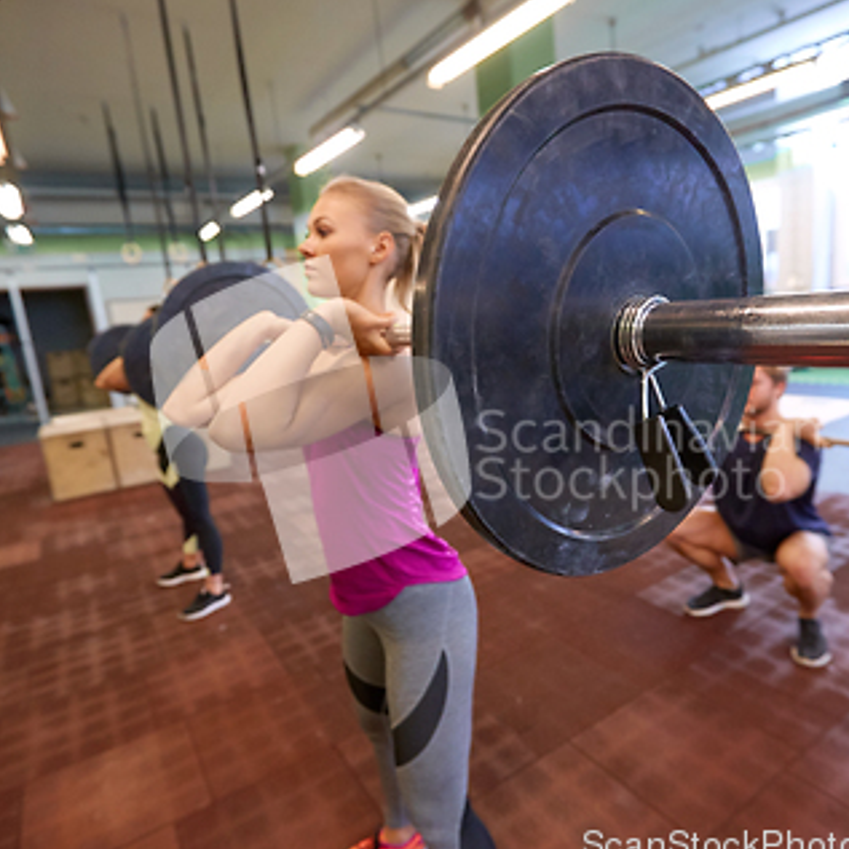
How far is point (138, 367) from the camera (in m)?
2.328
